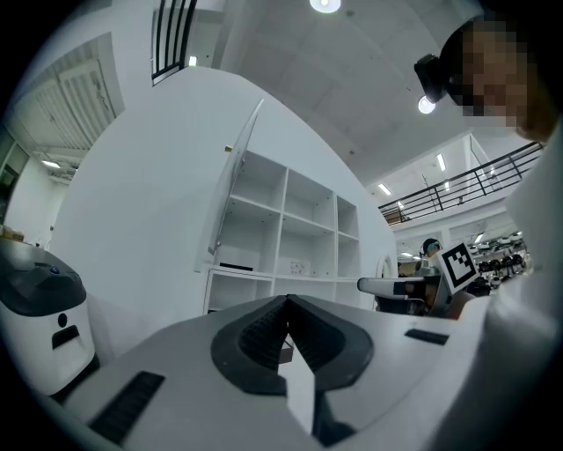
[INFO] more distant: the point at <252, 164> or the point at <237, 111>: the point at <237, 111>
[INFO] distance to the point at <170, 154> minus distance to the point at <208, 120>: -18.9 centimetres
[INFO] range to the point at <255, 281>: 74.9 centimetres
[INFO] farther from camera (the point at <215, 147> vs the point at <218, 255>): the point at <215, 147>
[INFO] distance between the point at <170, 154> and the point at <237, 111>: 79.7 centimetres
